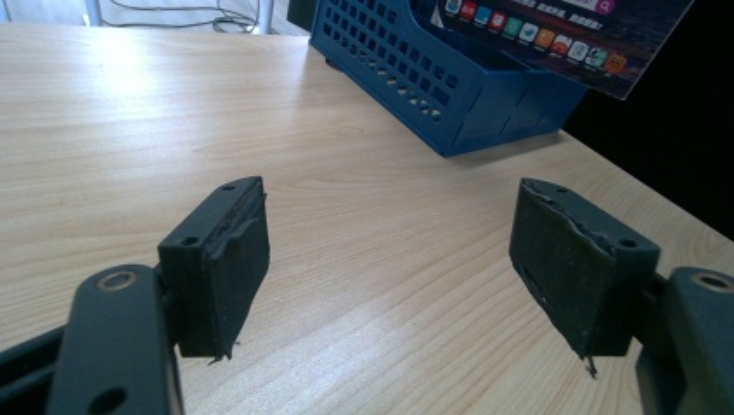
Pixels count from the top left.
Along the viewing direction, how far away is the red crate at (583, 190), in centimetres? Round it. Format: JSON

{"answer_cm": null}

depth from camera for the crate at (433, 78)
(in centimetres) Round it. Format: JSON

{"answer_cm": 36}

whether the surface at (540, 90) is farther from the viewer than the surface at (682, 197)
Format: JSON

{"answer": false}

